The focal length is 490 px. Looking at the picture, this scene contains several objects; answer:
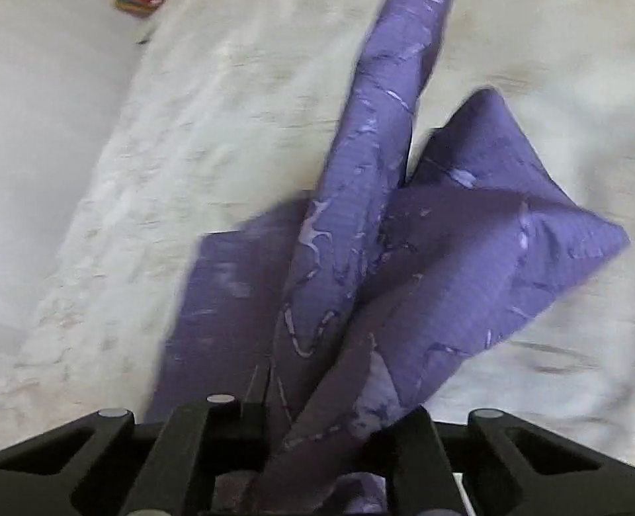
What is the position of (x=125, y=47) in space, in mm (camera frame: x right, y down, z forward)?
(-785, -877, 1792)

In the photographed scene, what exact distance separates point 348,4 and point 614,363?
1.591 ft

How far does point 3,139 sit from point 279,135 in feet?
4.767

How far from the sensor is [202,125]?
661mm

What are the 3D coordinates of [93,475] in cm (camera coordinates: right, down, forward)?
(-3.5, 3.4, 6.6)

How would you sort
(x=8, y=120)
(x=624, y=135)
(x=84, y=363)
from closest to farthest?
(x=624, y=135) < (x=84, y=363) < (x=8, y=120)

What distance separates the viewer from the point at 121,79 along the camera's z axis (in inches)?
70.28

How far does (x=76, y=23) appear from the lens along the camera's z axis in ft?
5.379

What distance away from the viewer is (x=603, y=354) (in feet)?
0.659

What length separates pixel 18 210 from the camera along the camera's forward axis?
149.0 centimetres

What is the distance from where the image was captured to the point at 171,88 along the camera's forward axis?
826 mm

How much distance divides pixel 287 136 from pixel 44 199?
141.9cm

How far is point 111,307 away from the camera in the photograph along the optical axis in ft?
2.134

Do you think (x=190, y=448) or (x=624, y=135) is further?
(x=624, y=135)

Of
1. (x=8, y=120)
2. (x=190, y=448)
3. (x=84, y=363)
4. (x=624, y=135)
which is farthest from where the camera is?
(x=8, y=120)

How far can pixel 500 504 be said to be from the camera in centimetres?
6.9

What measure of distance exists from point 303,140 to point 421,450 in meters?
0.429

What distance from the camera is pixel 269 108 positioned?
1.808ft

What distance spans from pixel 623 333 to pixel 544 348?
0.042 meters

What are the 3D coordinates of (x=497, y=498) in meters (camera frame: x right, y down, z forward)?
(0.030, 0.040, 0.071)

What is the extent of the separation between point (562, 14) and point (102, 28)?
6.337ft

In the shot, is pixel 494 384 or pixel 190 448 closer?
pixel 190 448
